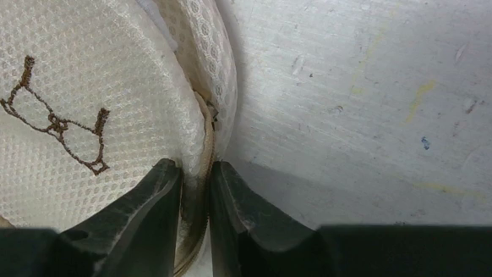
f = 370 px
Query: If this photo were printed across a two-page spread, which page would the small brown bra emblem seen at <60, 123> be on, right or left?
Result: left
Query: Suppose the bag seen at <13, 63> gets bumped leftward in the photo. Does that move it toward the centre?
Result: no
